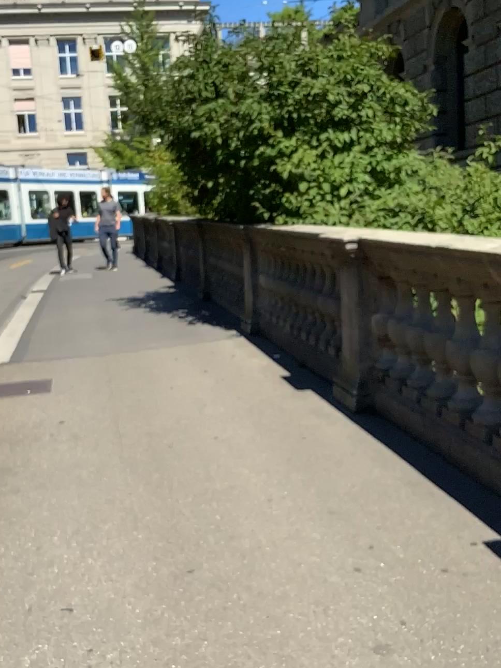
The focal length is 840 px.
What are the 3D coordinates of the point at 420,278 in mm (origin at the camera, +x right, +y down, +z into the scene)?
(823, -267, 4140)

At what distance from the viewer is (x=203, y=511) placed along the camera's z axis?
143 inches

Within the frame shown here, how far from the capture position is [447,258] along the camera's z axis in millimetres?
3842

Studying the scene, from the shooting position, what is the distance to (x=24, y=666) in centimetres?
249

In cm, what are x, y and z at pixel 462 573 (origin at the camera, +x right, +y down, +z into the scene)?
(73, 83, 291)

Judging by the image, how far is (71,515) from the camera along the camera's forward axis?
12.0 feet

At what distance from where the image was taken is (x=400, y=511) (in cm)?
347

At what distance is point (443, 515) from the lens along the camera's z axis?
11.2 feet

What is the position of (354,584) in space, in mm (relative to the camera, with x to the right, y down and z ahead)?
(359, 867, 2883)

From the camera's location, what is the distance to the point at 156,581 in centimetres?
301

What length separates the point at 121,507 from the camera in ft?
12.2

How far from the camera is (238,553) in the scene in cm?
318
